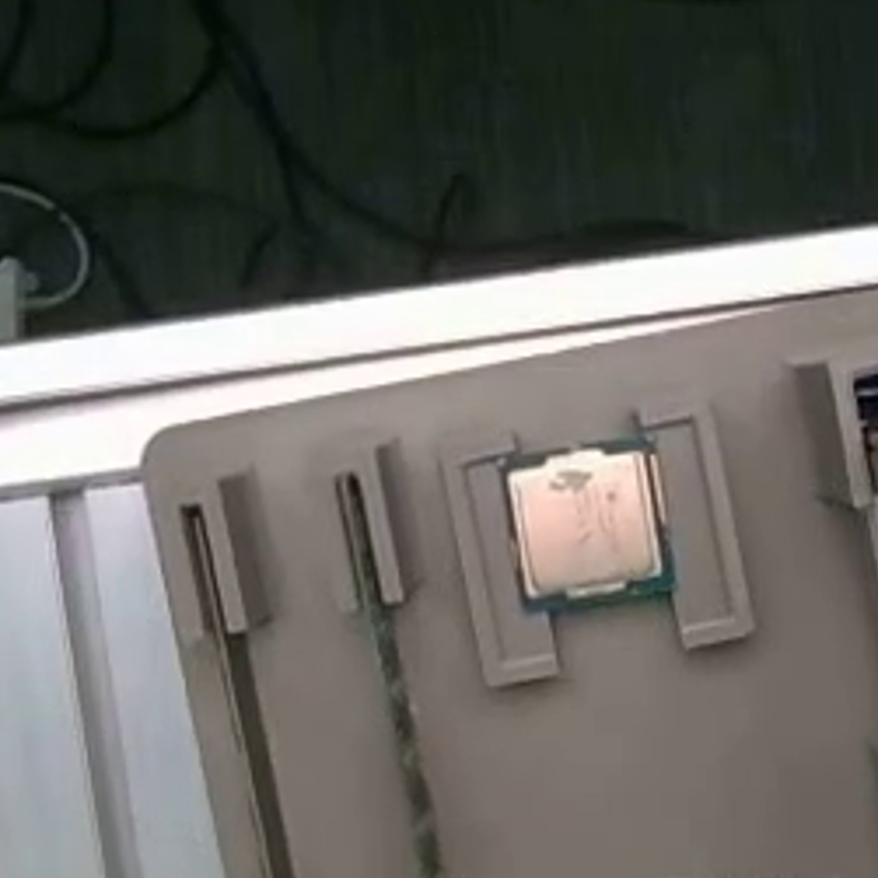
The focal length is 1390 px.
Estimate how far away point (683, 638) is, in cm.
33.0
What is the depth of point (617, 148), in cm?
116.9
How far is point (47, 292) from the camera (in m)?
1.15
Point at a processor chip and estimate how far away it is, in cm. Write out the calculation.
Location: (582, 505)
Edges: (576, 447), (599, 596)
Size in the image = √((599 − 576)² + (596 − 447)²) = 151 px
True size ≈ 3.6 cm
Distance from the camera = focal length × true size / size in the image = 1390 × 3.6 / 151 = 33.1 cm
